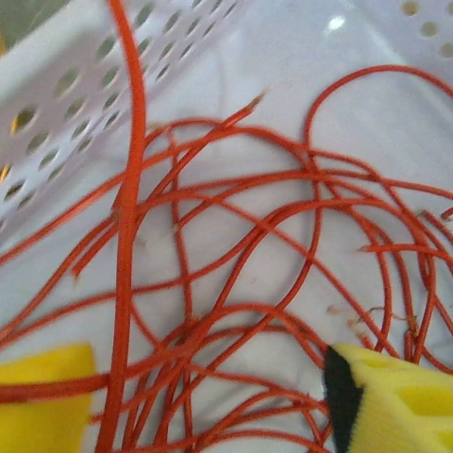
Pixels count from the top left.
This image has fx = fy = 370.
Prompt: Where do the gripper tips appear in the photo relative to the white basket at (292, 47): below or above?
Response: The gripper tips appear below the white basket at (292, 47) in the photo.

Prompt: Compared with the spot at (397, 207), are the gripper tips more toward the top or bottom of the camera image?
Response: The gripper tips are closer to the bottom edge than the spot at (397, 207).

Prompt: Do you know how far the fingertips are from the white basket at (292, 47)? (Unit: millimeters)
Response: The gap is 162 mm.

